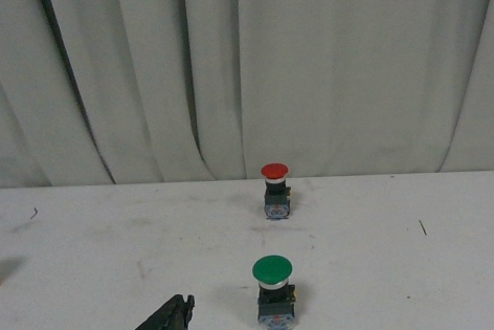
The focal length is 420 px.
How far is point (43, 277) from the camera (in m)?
0.515
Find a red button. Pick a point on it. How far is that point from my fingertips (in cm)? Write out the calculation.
Where the fingertips would meet: pixel (341, 296), depth ≈ 10.0 cm
Red button: pixel (273, 171), depth ≈ 58.5 cm
Ahead = object depth - fingertip depth = 58.5 - 10.0 = 48.5 cm
Right of the fingertips ≈ -5.7 cm
Down from the fingertips ≈ -6.7 cm
Distance = √(ahead² + right² + down²) = √(48.5² + (-5.7)² + (-6.7)²) = 49.3 cm
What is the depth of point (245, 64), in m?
0.586
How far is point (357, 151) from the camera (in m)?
0.688
